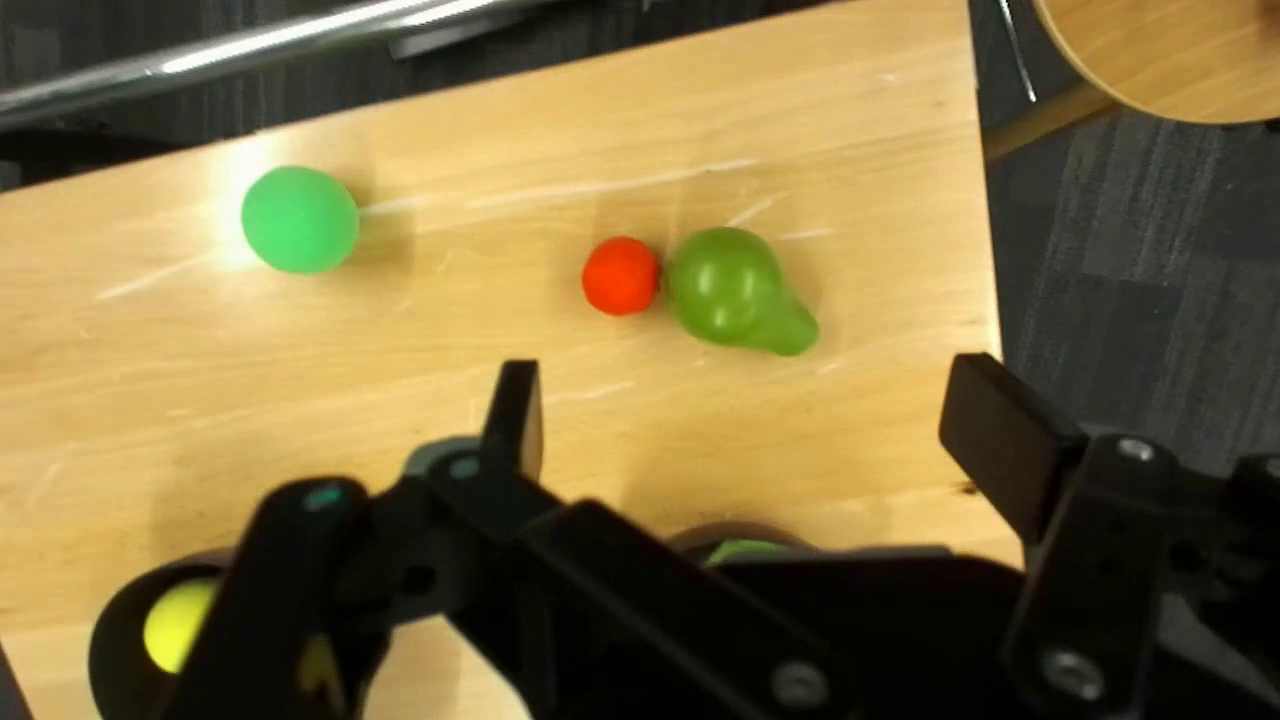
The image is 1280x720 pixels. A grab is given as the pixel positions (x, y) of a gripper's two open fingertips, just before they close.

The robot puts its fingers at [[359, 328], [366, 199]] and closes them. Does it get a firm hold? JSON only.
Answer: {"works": false, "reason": "slips"}

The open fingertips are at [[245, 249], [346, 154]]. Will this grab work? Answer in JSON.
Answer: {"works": true}

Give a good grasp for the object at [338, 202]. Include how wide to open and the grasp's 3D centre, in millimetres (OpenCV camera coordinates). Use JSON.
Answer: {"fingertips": [[299, 150], [323, 289]], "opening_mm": 79, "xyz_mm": [-190, -82, 422]}

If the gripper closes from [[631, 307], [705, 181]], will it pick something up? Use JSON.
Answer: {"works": false, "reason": "slips"}

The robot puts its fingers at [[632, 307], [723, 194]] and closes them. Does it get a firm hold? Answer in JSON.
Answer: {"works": false, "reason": "slips"}

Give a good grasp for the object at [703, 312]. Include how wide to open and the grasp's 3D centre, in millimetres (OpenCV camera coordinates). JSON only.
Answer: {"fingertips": [[727, 362], [769, 217]], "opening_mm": 85, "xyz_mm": [60, -41, 415]}

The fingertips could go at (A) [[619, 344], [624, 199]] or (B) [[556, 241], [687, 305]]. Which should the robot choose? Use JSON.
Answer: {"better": "A", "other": "blocked"}

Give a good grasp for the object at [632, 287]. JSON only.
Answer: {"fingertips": [[619, 321], [627, 224]]}

